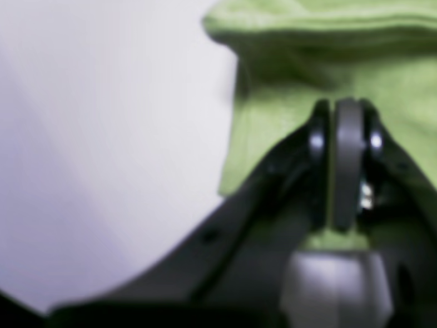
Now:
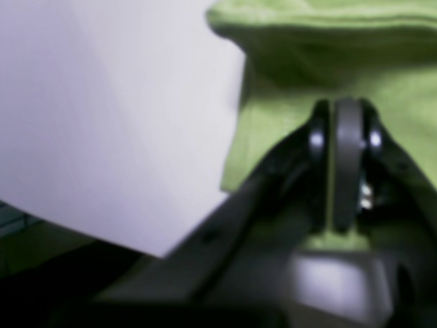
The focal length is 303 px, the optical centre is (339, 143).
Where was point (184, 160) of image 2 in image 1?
hidden
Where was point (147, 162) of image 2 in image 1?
hidden
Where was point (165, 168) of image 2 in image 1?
hidden
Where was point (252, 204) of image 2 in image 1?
on the gripper
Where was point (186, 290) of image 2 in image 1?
on the gripper
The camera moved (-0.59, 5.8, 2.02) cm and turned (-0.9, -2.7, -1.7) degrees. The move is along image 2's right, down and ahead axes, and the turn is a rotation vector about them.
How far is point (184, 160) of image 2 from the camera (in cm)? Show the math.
Match in image 1: hidden, so can't triangulate
Depth ≈ 13.7 cm
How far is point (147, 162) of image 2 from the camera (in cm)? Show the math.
Match in image 1: hidden, so can't triangulate
Depth ≈ 13.9 cm
